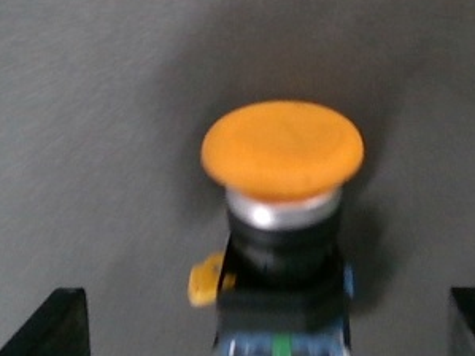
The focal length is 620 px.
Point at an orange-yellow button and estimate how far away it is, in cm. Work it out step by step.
Position in the image: (272, 150)
Edge pixels: (202, 150), (363, 150)
Span in the image = 363 − 202 = 161 px
Real span ≈ 3.9 cm
Depth = focal length × real span / span in the image = 620 × 3.9 / 161 = 15.0 cm
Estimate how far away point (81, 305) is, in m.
0.15
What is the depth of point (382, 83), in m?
0.17
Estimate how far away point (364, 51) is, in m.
0.16
